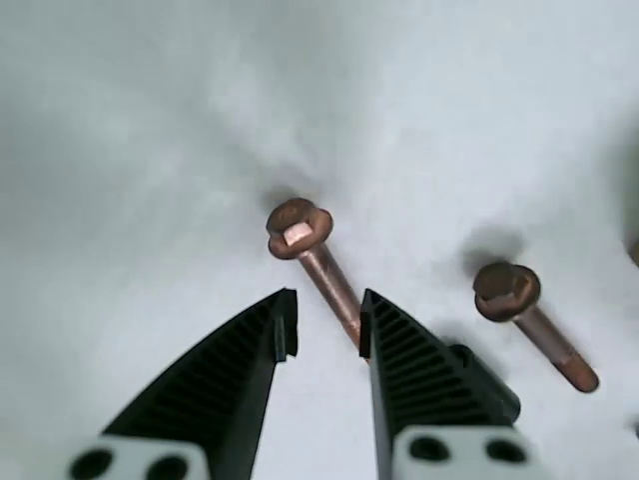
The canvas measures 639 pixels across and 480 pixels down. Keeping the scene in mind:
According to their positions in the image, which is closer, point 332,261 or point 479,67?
point 479,67

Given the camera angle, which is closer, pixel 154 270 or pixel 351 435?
pixel 154 270

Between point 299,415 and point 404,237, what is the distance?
10.0cm

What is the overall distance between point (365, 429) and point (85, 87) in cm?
16.7

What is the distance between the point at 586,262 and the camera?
14.1cm

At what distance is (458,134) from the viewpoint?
0.396 ft

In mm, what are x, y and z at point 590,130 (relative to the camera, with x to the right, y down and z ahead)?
(70, -28, 117)

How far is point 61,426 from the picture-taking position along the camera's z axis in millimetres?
211

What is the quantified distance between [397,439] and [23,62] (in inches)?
5.15

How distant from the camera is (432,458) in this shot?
0.242ft

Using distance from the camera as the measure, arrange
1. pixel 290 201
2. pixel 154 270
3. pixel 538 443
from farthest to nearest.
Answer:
pixel 538 443
pixel 154 270
pixel 290 201

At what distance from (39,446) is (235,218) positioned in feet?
0.570

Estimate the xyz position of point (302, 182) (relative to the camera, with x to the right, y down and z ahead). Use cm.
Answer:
(-0.5, -1.7, 13.3)

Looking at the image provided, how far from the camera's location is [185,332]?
173 mm

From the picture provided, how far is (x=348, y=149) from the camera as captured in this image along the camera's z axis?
0.412ft

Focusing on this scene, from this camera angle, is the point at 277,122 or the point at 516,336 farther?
the point at 516,336

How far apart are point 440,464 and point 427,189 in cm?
7.9

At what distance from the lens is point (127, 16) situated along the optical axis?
0.364 ft

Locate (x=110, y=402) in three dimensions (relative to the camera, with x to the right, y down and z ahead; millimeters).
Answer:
(-92, 72, 200)

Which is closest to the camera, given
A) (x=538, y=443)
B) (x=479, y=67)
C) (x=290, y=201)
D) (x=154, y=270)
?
(x=479, y=67)

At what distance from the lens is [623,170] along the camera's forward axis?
123 mm

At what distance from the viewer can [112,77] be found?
0.395 ft

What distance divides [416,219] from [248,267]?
2.30 inches
